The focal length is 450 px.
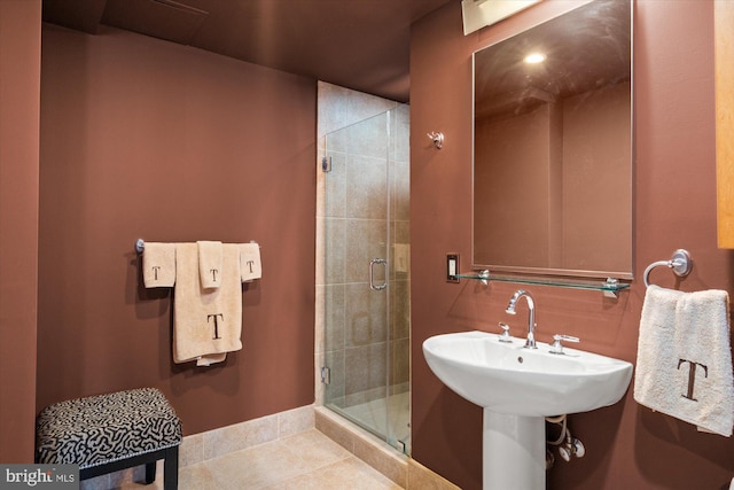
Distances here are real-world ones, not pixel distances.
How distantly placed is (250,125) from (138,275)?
42.5 inches

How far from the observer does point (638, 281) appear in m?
1.43

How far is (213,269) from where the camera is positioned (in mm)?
2422

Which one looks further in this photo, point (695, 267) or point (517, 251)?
point (517, 251)

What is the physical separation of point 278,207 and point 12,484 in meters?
1.80

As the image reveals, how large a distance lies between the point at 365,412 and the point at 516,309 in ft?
4.53

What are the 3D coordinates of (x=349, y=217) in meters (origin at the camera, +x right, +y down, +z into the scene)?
(-0.12, -0.18, 2.90)

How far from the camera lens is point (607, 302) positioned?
151cm

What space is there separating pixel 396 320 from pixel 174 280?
1.28 m

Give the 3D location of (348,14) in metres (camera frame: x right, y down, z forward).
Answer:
(-0.09, -1.10, 2.12)

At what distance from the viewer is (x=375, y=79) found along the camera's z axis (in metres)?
2.91

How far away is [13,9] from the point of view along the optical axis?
132cm

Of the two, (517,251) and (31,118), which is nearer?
(31,118)

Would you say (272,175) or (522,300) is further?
(272,175)

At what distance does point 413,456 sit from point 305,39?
223cm

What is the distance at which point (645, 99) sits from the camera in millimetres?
1419

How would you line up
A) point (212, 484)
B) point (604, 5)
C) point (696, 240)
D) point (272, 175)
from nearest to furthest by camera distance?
point (696, 240) → point (604, 5) → point (212, 484) → point (272, 175)

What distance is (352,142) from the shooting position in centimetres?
282

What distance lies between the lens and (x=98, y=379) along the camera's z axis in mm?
2215

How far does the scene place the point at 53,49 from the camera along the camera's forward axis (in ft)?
6.91

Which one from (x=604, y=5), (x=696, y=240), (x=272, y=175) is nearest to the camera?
(x=696, y=240)

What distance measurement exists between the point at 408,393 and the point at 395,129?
1528mm

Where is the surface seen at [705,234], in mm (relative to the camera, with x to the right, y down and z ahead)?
(967, -29, 1273)
